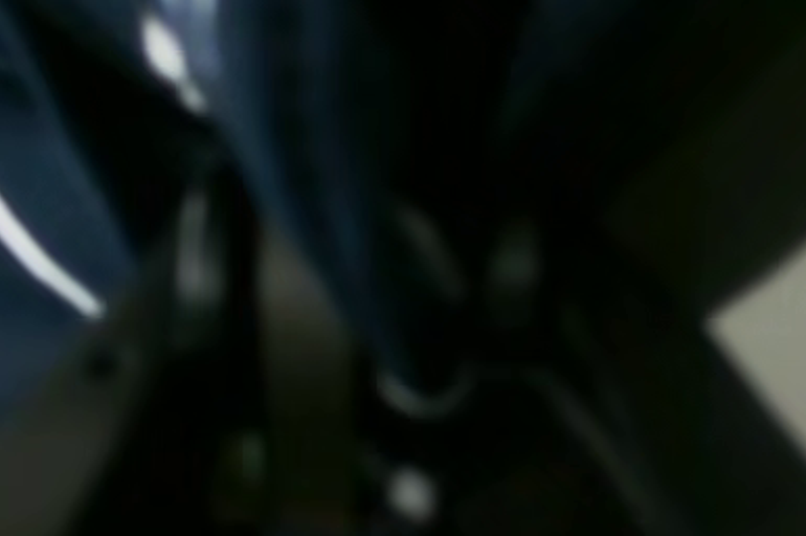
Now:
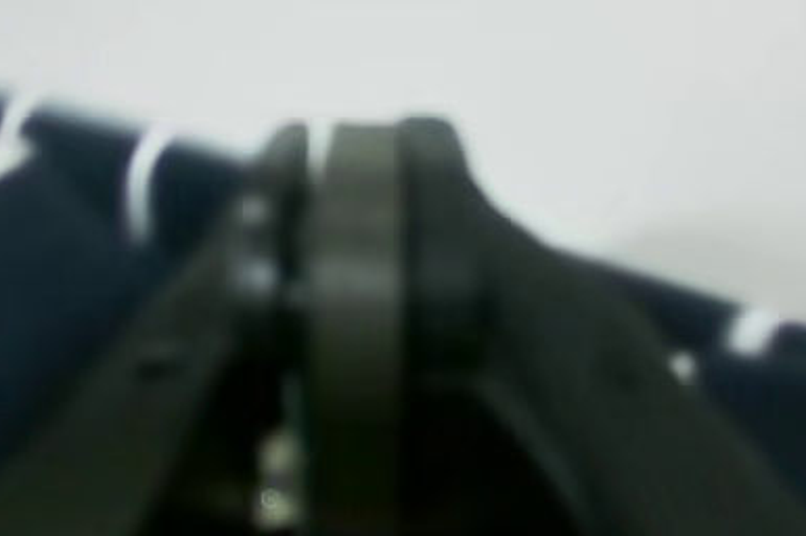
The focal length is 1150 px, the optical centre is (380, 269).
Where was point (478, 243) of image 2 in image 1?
on the gripper
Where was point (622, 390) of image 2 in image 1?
on the gripper
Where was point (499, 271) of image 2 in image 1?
on the gripper
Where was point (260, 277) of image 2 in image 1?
on the gripper
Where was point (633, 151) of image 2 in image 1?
out of view
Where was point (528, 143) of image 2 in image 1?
out of view
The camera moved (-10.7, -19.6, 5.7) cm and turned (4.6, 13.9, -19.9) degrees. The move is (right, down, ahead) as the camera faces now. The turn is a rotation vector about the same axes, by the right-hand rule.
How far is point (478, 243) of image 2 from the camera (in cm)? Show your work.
Match in image 1: it moves with the camera, so can't triangulate
Estimated depth ~ 9.5 cm
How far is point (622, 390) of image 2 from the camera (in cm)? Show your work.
Match in image 1: it moves with the camera, so can't triangulate
Estimated depth ~ 8.0 cm
